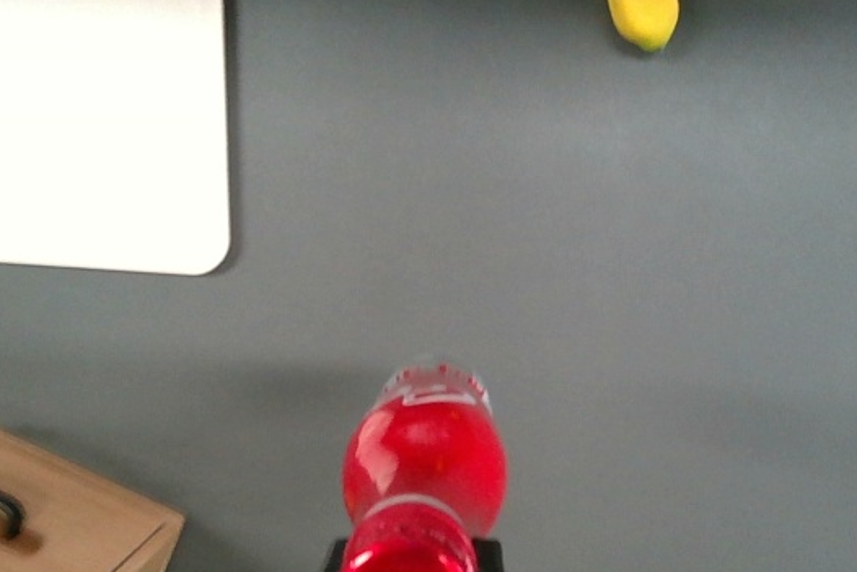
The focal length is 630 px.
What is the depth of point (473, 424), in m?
0.19
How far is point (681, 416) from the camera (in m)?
0.61
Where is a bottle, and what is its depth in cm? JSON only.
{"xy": [424, 465], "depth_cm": 17.1}
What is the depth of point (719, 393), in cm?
60.1
